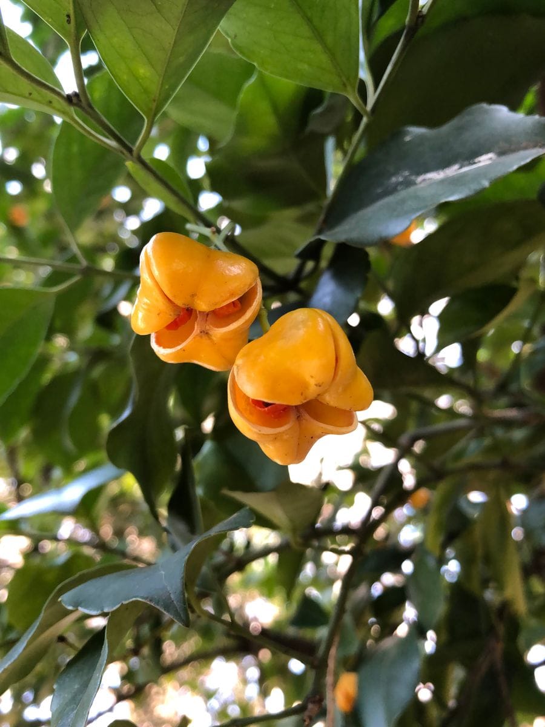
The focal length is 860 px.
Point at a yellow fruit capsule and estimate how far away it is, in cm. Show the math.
Location: (297, 385)
Edge pixels: (261, 448), (335, 321)
Size in the image = sqrt((335 - 261)^2 + (448 - 321)^2) = 147 px
Physical size ≈ 1.6 cm
Depth = focal length * physical size / size in the image = 860 * 1.6 / 147 = 9.4 cm
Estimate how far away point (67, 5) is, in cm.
9.6
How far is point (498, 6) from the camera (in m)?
0.11
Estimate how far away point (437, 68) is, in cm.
11.7
